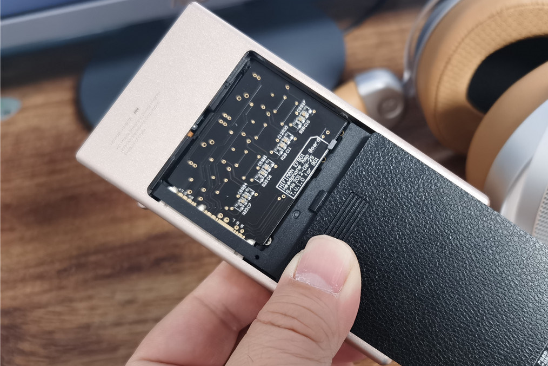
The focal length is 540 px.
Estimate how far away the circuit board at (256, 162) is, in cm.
18.2
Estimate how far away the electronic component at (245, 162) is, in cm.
18.2
